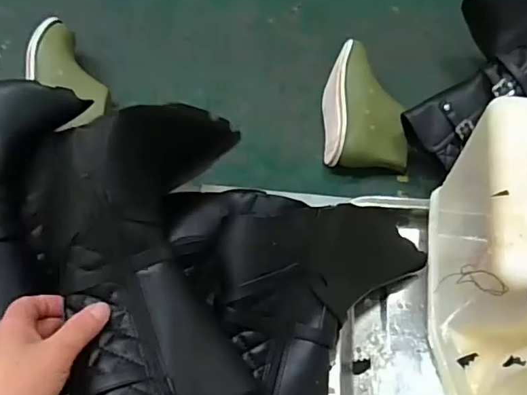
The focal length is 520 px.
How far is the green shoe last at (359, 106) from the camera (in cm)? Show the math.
Edge pixels: (357, 40), (357, 168)
Actual size ≈ 15.3 cm
Apparent size = 168 − 40 = 128 px
Distance from the camera = focal length × actual size ÷ apparent size = 520 × 15.3 ÷ 128 = 62.2 cm
